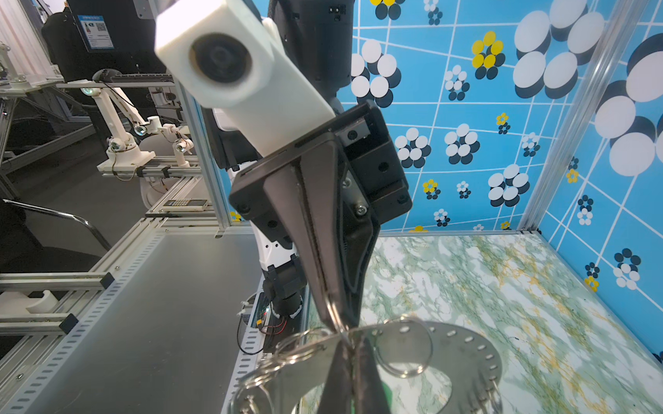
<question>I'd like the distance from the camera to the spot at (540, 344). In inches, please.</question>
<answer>21.2 in.</answer>
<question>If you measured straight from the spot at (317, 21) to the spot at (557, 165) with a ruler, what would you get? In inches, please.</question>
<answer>34.4 in.</answer>
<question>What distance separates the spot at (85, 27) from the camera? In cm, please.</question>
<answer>62.6 cm.</answer>
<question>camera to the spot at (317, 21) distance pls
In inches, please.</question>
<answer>6.9 in.</answer>
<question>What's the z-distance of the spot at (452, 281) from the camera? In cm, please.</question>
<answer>67.6 cm.</answer>
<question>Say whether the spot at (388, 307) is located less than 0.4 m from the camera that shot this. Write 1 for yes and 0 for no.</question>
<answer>0</answer>
